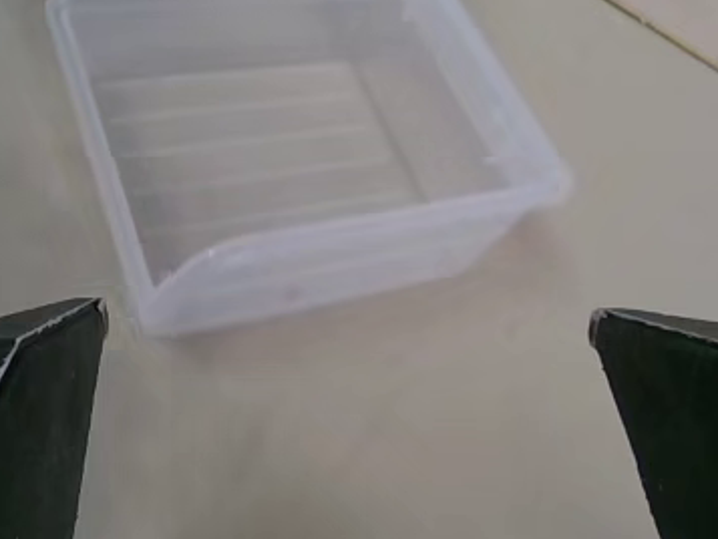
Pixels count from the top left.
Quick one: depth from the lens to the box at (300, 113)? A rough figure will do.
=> Roughly 24 cm from the viewpoint.
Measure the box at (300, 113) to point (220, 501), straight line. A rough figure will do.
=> The distance is about 12 cm.
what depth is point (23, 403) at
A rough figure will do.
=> The camera is 7 cm from point (23, 403).
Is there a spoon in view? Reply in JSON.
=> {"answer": "no"}
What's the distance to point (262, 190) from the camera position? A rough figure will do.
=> About 22 cm from the camera.
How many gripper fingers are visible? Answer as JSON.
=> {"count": 2}
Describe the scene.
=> A clear, open plastic container sits on a plain beige or greyish surface. It looks empty, with faint ridges along its bottom. Two dark gripper fingers reach in from the left and right edges of the photo.
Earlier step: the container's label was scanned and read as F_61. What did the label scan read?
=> F_61
